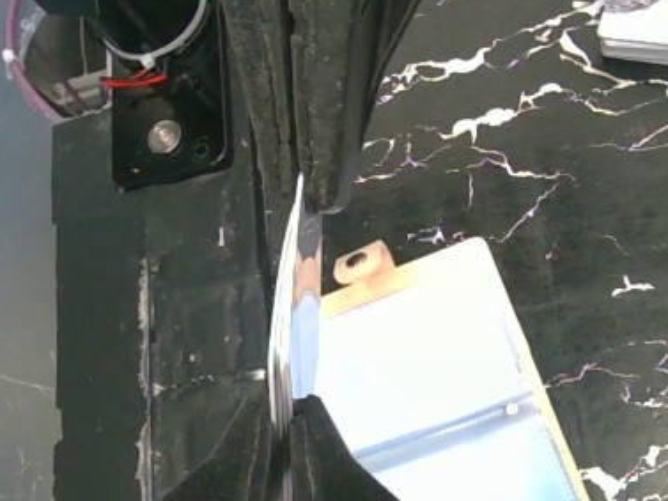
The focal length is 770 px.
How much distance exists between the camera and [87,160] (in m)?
0.438

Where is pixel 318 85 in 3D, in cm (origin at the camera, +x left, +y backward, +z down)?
(0.3, -12.4, -2.6)

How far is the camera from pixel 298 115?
0.430 feet

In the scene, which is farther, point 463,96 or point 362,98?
point 463,96

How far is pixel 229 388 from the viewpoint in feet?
1.207

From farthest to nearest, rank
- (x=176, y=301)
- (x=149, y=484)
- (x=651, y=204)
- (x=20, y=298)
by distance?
1. (x=20, y=298)
2. (x=176, y=301)
3. (x=149, y=484)
4. (x=651, y=204)

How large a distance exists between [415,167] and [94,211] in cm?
18.0

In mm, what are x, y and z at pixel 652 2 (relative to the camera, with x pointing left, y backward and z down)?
(-136, -346, -106)

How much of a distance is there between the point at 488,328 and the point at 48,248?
0.248 metres

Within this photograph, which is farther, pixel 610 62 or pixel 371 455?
pixel 610 62

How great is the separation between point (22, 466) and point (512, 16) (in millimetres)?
336

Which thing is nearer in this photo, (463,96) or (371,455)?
(371,455)

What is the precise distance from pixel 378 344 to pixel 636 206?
12.5 cm

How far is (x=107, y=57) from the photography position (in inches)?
17.90

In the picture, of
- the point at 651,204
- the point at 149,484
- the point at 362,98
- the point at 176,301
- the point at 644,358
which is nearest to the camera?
the point at 362,98

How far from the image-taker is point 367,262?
0.321m

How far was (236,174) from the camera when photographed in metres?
0.410

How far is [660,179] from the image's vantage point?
1.111 feet

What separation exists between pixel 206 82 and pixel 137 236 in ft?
0.303

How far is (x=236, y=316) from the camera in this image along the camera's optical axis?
381 mm

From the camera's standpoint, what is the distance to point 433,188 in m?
0.368

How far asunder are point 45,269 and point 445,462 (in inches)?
9.65

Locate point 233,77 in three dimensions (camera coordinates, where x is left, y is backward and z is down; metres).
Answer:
(0.057, -0.431, -0.095)
